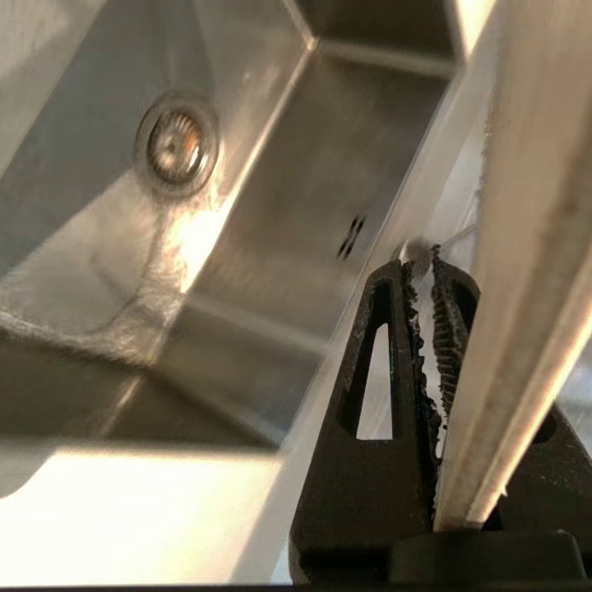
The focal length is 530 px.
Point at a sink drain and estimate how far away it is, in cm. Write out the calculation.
Position in the image: (176, 145)
Endpoints: (165, 194), (189, 95)
Apparent span = sqrt((189 - 165)**2 + (194 - 95)**2) = 102 px
Physical span ~ 10.8 cm
Distance = focal length * physical span / apparent span = 530 * 10.8 / 102 = 56.1 cm
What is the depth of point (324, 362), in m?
0.589
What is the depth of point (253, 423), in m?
0.586
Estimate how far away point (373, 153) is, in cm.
64.1
